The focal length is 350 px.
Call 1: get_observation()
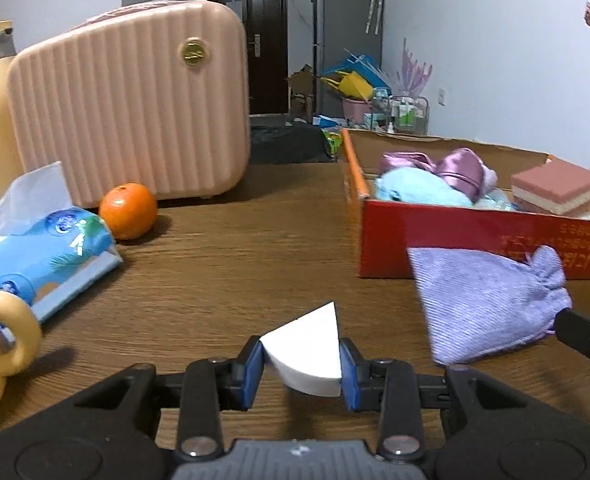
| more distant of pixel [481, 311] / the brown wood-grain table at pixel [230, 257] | the brown wood-grain table at pixel [230, 257] |
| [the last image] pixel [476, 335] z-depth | 19.2 centimeters |
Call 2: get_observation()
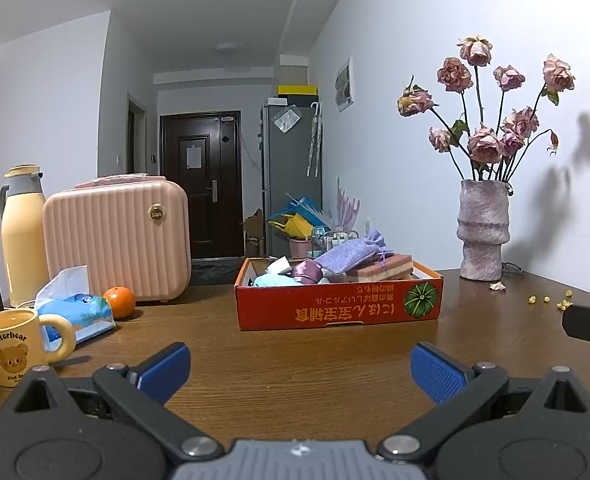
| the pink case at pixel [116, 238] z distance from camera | 59.9 centimeters |
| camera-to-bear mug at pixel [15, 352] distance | 29.9 centimeters |
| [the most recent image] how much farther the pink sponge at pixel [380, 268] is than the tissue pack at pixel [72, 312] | 11.7 centimeters |
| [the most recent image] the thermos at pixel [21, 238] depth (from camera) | 56.2 centimeters |
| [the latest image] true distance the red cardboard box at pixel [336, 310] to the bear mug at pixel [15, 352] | 45.7 centimeters |
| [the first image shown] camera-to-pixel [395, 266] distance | 27.0 centimeters |
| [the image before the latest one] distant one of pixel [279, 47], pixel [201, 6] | pixel [279, 47] |
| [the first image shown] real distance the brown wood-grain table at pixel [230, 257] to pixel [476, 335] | 21.5 centimeters |
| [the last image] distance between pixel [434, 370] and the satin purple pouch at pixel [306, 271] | 47.8 centimeters |
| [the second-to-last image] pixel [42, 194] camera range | 24.4 centimeters |
